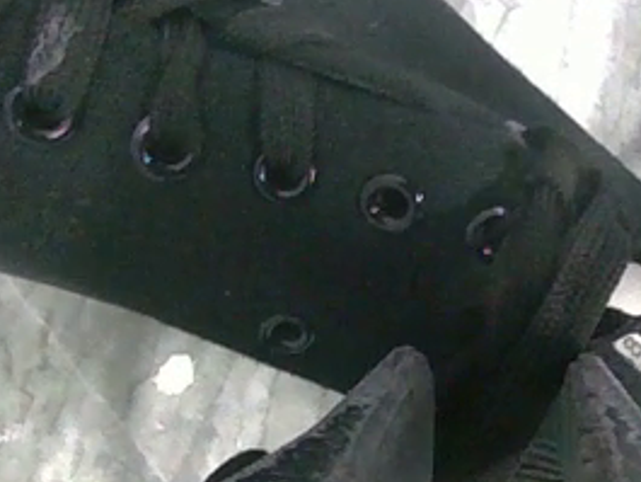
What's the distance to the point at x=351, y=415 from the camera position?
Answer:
The point at x=351, y=415 sits about 118 mm away.
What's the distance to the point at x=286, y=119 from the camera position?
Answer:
The point at x=286, y=119 sits about 152 mm away.
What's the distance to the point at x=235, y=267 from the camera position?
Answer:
The point at x=235, y=267 sits about 159 mm away.
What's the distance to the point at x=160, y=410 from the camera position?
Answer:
The point at x=160, y=410 sits about 196 mm away.
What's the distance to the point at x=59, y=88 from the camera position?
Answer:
The point at x=59, y=88 sits about 145 mm away.
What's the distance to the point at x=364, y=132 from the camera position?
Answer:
The point at x=364, y=132 sits about 152 mm away.
